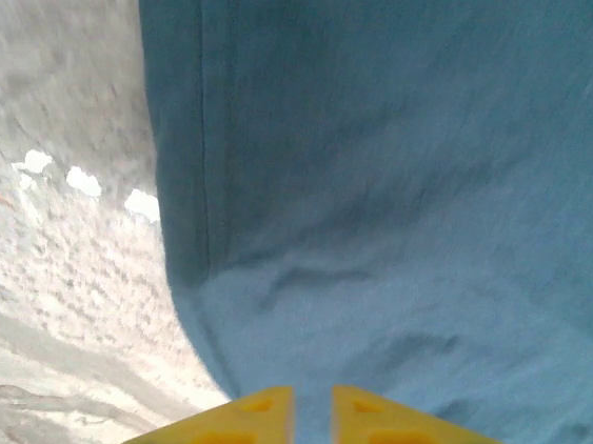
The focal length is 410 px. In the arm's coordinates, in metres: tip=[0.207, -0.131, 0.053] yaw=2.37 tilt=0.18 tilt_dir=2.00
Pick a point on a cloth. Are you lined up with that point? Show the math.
Cloth: pixel (397, 179)
Where the gripper would land: (286, 292)
Error right in the picture ≈ 0.032 m
Error up in the picture ≈ 0.037 m
Picture right, in the arm's axes = (cos(yaw), sin(yaw)) = (cos(2.37), sin(2.37)) = (-0.717, 0.697)
Picture up, in the arm's axes = (-sin(yaw), cos(yaw)) = (-0.697, -0.717)
Move = error right × picture right + error up × picture up = 0.032 × (-0.717, 0.697) + 0.037 × (-0.697, -0.717) = (-0.049, -0.004) m
Goal = tip + move = (0.207, -0.131) + (-0.049, -0.004) = (0.158, -0.135) m
Distance to move = √((-0.049)² + (-0.004)²) = 0.049 m
Lined up (within 0.02 m)? 0.049 ≥ 0.02, so no
